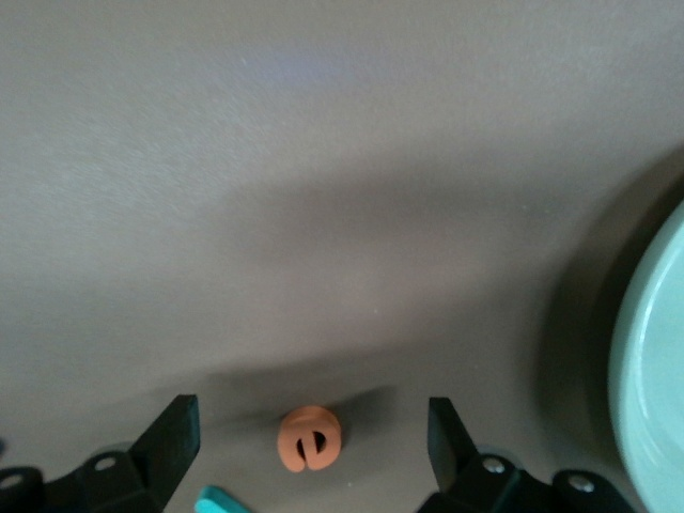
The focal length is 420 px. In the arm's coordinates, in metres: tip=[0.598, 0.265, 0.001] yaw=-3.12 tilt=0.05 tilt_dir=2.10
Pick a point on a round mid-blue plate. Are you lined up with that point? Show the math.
Round mid-blue plate: at (647, 352)
Going straight down, the gripper lands at: (317, 404)
Offset right in the image ~ 0.131 m
Offset up in the image ~ 0.021 m
Image right, in the arm's axes = (cos(yaw), sin(yaw)) = (cos(-3.12), sin(-3.12)) = (-1.000, -0.022)
Image up, in the arm's axes = (-sin(yaw), cos(yaw)) = (0.022, -1.000)
Move = offset right * image right + offset up * image up = 0.131 * (-1.000, -0.022) + 0.021 * (0.022, -1.000) = (-0.131, -0.024) m
Goal = tip + move = (0.598, 0.265) + (-0.131, -0.024) = (0.467, 0.241) m
Distance to move = sqrt((-0.131)**2 + (-0.024)**2) = 0.133 m
Lined up (within 0.02 m)? 0.133 >= 0.02, so no
